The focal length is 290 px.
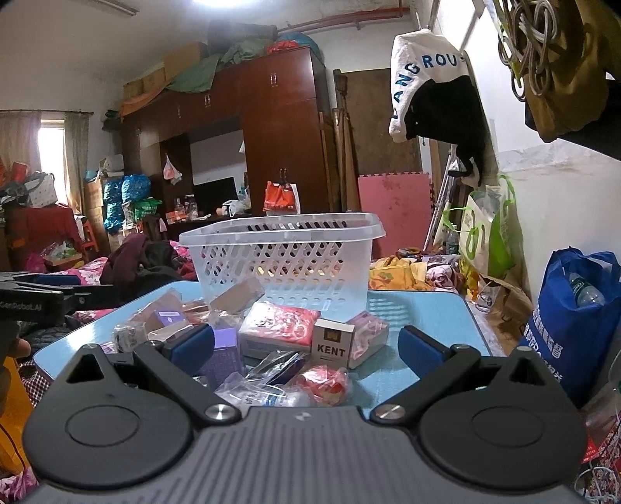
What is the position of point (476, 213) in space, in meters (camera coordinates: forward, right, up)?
(0.908, 0.609, 0.161)

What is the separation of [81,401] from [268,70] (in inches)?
117.12

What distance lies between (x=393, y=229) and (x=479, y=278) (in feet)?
6.088

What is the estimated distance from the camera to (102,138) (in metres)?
3.060

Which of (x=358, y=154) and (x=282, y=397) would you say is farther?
(x=358, y=154)

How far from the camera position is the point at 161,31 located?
2282mm

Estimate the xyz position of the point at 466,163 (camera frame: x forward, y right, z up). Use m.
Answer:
(1.180, 0.759, 0.452)

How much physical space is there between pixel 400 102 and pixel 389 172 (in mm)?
1751

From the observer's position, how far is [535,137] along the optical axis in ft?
2.055

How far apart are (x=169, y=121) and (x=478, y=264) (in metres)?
3.332

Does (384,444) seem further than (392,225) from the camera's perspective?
No

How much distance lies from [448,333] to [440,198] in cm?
174.9

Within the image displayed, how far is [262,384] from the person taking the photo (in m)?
0.191

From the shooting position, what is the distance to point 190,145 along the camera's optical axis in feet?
10.981

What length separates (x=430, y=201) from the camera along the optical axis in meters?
2.651

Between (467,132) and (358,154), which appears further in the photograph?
(358,154)

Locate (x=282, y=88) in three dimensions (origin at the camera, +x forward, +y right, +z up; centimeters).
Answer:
(237.2, -23.5, 158.9)

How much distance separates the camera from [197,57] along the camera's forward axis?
2.518 metres

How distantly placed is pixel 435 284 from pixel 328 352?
919mm

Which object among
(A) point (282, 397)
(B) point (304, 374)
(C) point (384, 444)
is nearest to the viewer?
(C) point (384, 444)

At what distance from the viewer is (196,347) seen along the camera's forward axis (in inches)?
4.08

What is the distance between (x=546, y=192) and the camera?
0.617 m

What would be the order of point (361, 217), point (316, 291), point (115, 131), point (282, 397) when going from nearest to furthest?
point (282, 397)
point (316, 291)
point (361, 217)
point (115, 131)
